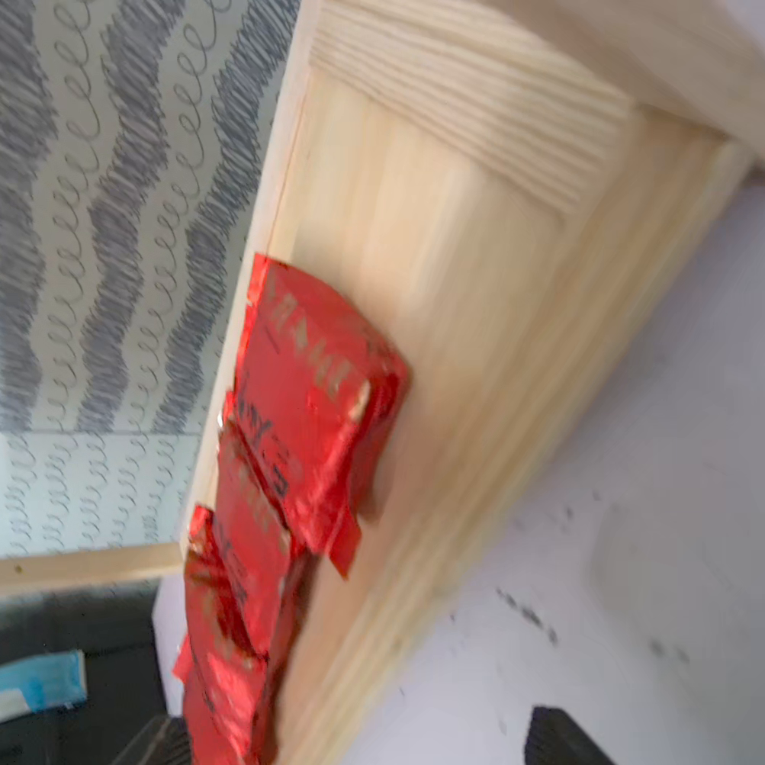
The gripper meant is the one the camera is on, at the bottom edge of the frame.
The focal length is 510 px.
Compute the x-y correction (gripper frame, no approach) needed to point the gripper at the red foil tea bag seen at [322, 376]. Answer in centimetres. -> The gripper should go 0.9 cm to the left and 4.3 cm up.
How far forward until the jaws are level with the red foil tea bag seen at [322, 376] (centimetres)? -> 6.7 cm from the fingertips.
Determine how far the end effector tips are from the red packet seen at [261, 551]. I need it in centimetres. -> That's about 8.5 cm.
